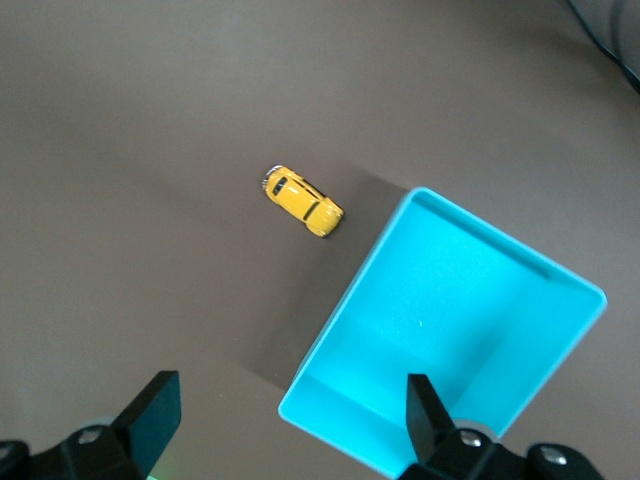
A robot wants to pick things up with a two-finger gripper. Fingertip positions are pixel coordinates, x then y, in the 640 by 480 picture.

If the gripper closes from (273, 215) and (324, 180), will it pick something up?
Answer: Yes

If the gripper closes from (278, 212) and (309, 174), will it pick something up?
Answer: Yes

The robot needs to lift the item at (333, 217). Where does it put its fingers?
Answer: [[287, 218], [318, 180]]

